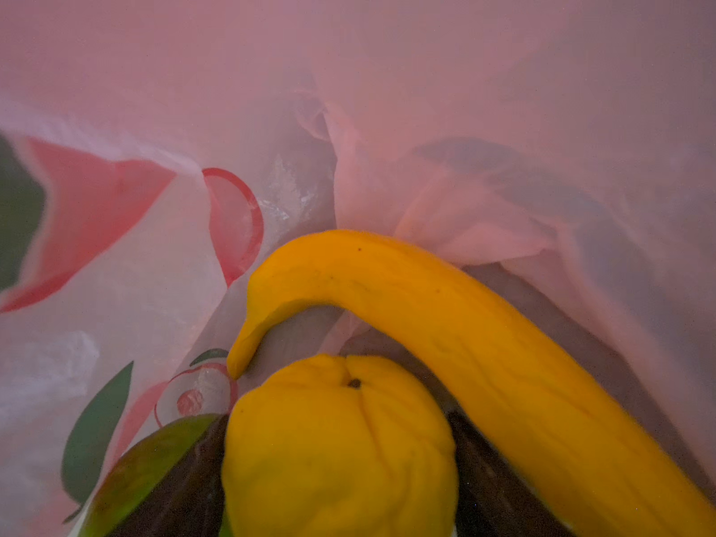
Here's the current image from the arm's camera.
the point at (x=560, y=322) or the point at (x=388, y=468) in front: the point at (x=388, y=468)
lens-to-point at (x=556, y=23) distance: 123mm
distance from camera to the point at (x=588, y=329): 100mm
the point at (x=628, y=158) farther than the point at (x=581, y=490) by: 38mm
the point at (x=625, y=118) camera range: 107mm
